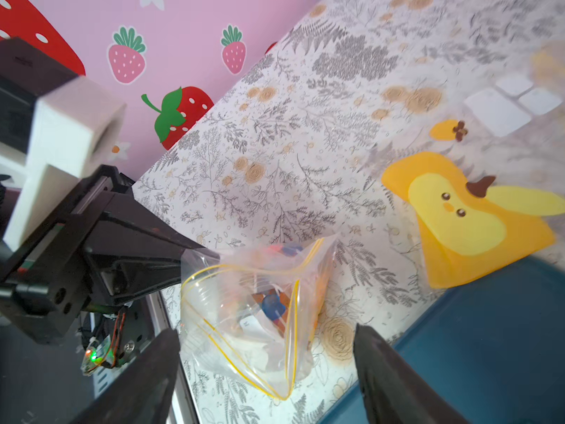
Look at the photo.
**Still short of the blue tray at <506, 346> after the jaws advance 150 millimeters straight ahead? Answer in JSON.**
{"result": false}

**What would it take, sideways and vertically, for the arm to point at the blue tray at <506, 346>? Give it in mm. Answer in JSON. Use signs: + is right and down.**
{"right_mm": 198, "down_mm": 95}

